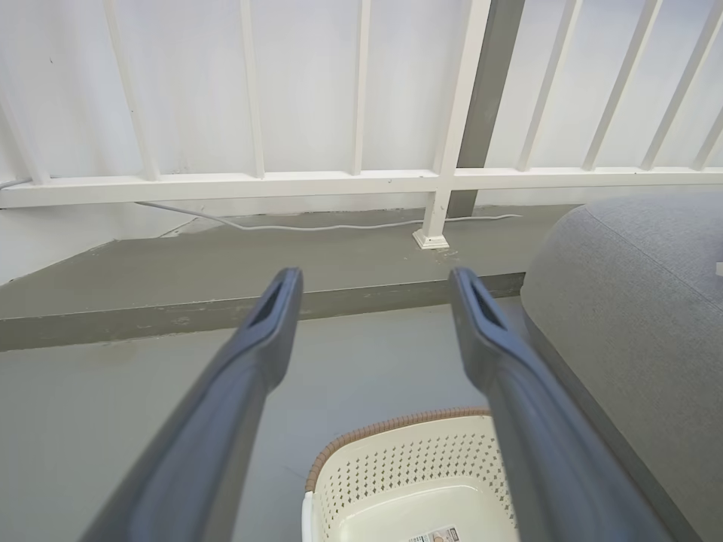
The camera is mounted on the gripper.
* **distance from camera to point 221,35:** 75.1 centimetres
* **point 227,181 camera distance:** 69.1 centimetres
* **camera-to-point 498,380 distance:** 7.3 centimetres
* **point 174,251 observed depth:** 81.2 centimetres
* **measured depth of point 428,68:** 88.3 centimetres
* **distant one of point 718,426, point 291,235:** point 291,235
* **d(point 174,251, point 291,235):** 26.2 centimetres
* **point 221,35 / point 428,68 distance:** 48.1 centimetres
